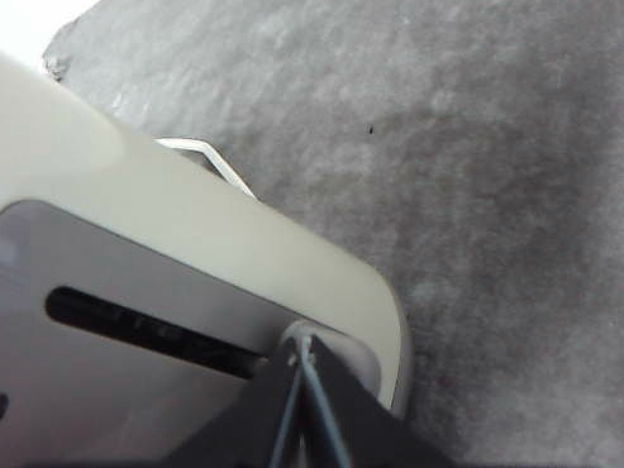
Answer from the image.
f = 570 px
> As seen in the photo, which lies farther from the camera: the spot at pixel (419, 39) or the spot at pixel (305, 258)?
the spot at pixel (419, 39)
> What's the camera depth reading for the spot at pixel (279, 124)?
325 mm
> Tell me if the spot at pixel (72, 264) is farther away than the spot at pixel (194, 6). (yes/no)
no
> Distance to the spot at pixel (163, 105) exceeds distance to the spot at pixel (477, 22) by how much?
211 mm
> What's the straight distance from the spot at pixel (194, 6) over to the spot at pixel (72, 264)?
439 mm
> Now find how far the spot at pixel (419, 39) is from the spot at pixel (477, 22).
30 mm
> how far is the spot at pixel (279, 124) from the spot at pixel (163, 105) in real life
172 mm
